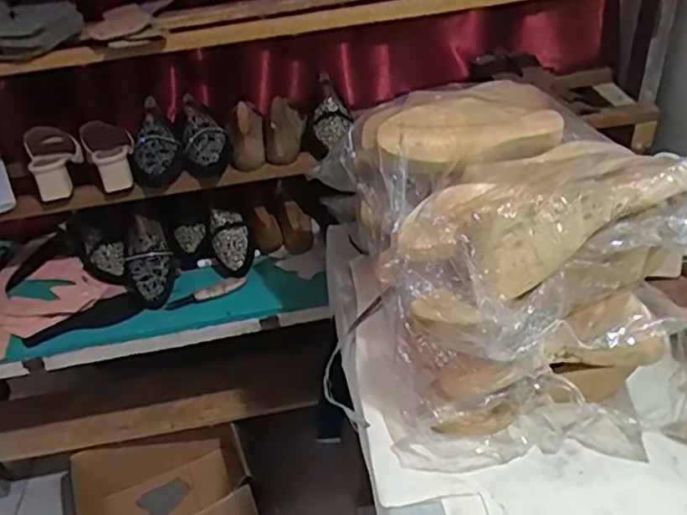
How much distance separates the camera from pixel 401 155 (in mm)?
704

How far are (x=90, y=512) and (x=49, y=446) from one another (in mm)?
251

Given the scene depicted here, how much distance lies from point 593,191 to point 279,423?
1.081 m

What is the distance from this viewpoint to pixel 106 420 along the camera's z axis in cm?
149.2

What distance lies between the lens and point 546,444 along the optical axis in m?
0.673

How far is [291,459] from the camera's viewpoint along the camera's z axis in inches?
58.23

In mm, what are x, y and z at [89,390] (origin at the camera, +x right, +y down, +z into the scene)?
(-640, 337, 1614)

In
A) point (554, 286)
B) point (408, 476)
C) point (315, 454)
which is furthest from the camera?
point (315, 454)

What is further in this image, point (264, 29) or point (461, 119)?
point (264, 29)

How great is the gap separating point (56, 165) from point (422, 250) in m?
0.746

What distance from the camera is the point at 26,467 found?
1.624 m

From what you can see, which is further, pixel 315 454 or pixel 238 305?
pixel 315 454

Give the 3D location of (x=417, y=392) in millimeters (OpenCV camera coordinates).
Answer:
(82, 150, 715)

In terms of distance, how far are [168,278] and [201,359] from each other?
1.596 ft

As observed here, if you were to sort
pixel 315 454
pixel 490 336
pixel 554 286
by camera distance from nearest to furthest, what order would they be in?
pixel 490 336
pixel 554 286
pixel 315 454

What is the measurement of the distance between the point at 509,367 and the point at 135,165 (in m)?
0.728

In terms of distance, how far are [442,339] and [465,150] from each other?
21.6 cm

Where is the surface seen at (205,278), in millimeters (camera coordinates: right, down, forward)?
(-269, 42, 1246)

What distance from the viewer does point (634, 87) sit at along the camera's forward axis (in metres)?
1.297

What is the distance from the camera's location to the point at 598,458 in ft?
2.193

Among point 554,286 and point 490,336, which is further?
point 554,286

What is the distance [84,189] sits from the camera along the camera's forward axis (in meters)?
1.110

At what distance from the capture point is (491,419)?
2.261 ft
